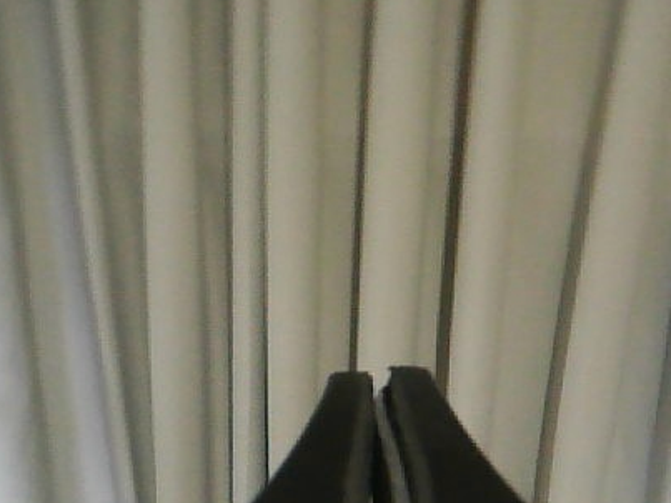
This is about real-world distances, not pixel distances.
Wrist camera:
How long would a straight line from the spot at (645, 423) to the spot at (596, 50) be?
Just about 46.3 cm.
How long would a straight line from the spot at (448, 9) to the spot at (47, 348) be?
Just about 56.9 cm.
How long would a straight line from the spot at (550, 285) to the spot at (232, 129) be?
Just about 41.0 cm.
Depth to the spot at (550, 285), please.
96.5 cm from the camera.
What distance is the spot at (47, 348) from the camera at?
Maybe 93.4 cm.
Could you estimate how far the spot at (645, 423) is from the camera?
It's about 101.3 cm away.
